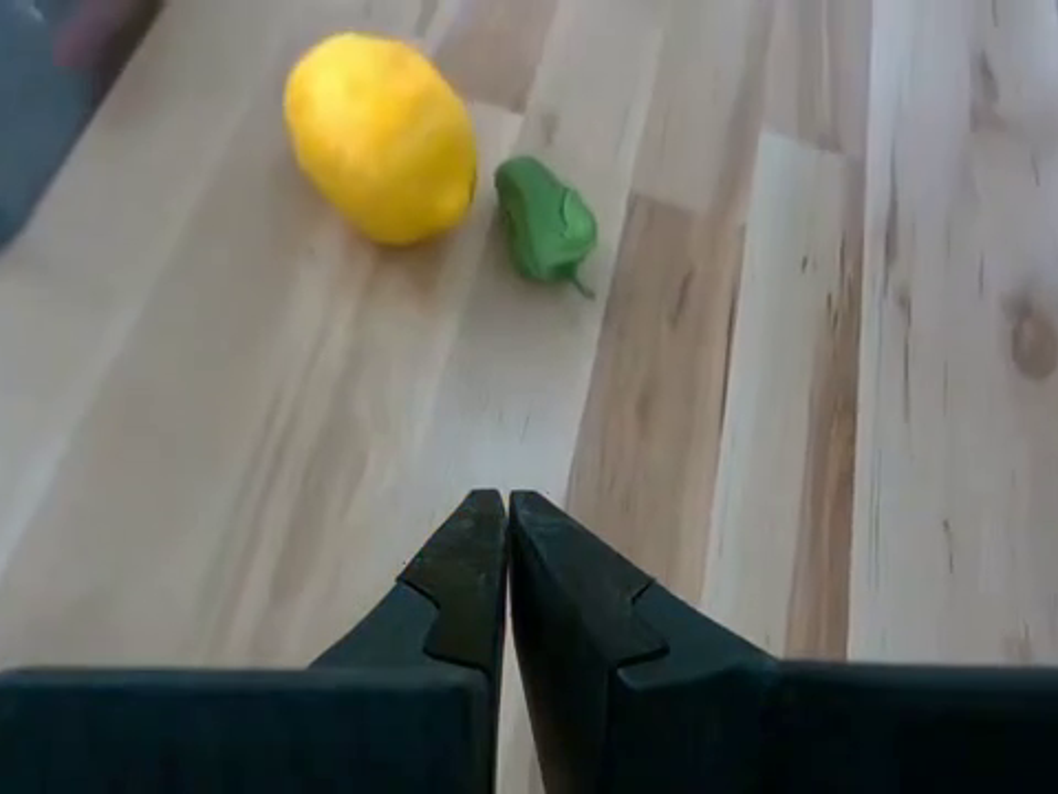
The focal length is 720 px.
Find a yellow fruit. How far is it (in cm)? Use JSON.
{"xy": [375, 111], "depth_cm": 19.0}
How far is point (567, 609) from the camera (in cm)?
7.0
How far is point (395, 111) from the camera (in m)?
0.190
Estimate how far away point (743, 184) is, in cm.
26.0
